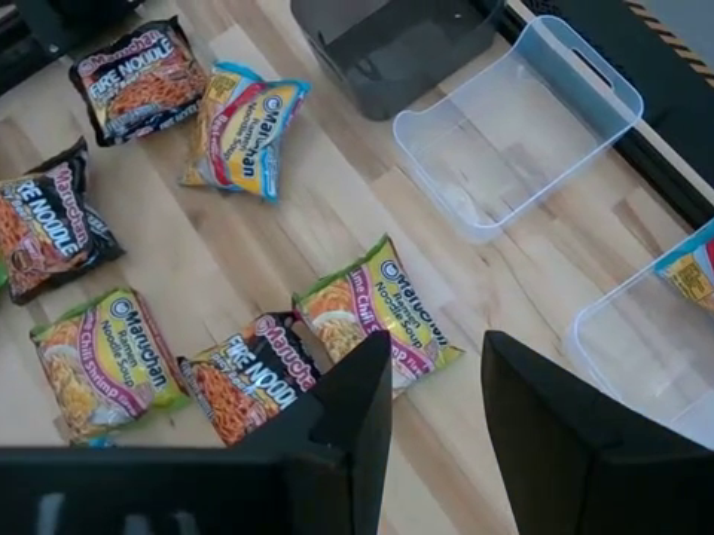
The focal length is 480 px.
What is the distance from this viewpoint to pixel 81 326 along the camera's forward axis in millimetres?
482

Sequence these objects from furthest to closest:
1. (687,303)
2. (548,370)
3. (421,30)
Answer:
(421,30), (687,303), (548,370)

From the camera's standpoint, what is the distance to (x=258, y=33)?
0.58m

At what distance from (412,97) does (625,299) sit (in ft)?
0.99

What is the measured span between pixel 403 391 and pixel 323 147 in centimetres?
27.4

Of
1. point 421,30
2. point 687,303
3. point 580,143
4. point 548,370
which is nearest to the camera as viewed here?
point 548,370

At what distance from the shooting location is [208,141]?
507 mm

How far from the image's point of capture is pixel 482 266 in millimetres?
476

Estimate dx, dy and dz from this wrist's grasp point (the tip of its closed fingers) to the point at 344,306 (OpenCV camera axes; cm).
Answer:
(-3.0, 1.6, 33.1)

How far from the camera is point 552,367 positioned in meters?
0.08

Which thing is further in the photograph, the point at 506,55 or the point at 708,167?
the point at 506,55

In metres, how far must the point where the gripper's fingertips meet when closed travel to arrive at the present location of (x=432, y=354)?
0.33

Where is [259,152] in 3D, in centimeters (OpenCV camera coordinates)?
(-9.7, -11.6, 49.4)

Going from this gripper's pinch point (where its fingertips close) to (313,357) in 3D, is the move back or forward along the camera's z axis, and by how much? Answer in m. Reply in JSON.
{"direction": "forward", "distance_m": 0.340}

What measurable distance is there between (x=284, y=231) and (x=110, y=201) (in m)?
0.20

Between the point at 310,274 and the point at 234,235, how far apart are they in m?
0.09

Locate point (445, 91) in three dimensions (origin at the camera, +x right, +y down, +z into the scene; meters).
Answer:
(0.098, -0.194, 0.527)

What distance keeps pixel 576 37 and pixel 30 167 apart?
600mm

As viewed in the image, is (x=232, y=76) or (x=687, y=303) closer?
(x=687, y=303)

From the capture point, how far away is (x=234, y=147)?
49.8 centimetres

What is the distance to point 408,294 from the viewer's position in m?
0.44

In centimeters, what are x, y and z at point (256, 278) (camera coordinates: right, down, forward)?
(-10.2, 1.2, 50.7)

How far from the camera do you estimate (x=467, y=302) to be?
47.0 cm

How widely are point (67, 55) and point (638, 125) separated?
26.06 inches

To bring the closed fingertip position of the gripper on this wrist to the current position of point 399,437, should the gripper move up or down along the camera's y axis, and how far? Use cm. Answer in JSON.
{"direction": "down", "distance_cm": 13.9}

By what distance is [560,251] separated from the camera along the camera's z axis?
466 millimetres

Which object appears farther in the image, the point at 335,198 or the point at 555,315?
the point at 335,198
